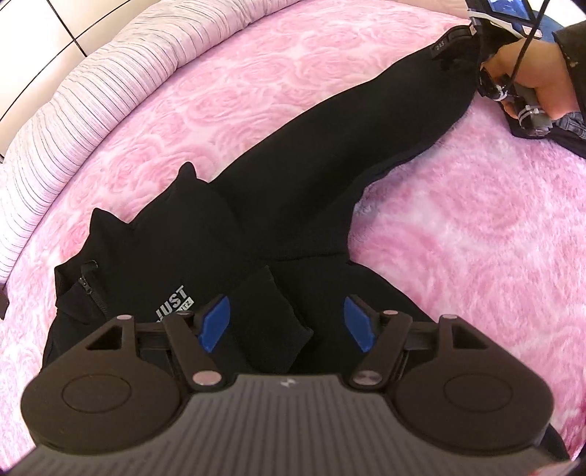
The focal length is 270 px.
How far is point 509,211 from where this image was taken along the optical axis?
0.214 meters

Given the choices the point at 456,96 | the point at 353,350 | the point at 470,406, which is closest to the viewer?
the point at 470,406

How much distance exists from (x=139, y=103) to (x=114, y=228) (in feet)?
1.075

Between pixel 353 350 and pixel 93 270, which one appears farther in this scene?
pixel 93 270

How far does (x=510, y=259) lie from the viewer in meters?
0.196

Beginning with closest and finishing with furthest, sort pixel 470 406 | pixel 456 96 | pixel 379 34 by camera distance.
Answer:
1. pixel 470 406
2. pixel 456 96
3. pixel 379 34

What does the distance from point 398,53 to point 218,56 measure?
1.264 ft

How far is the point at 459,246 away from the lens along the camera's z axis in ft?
0.715

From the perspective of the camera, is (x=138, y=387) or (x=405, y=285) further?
(x=405, y=285)

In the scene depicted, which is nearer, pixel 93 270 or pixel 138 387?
pixel 138 387

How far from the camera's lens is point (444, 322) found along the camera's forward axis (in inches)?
3.44

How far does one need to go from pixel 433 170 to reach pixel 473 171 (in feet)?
0.159

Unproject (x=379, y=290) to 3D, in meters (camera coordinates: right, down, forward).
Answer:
(0.073, 0.038, 0.215)

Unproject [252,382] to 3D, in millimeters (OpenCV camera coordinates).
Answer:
(-9, 35, 62)

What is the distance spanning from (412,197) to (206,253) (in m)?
0.215

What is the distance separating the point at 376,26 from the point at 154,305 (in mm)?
649

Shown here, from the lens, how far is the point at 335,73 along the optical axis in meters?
0.369

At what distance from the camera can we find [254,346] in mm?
213

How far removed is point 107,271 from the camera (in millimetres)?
301

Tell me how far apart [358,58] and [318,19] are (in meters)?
0.249

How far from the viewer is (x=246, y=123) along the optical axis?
1.187 feet

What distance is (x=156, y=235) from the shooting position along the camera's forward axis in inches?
11.92

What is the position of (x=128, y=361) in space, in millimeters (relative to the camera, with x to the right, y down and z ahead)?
(-46, 34, 62)
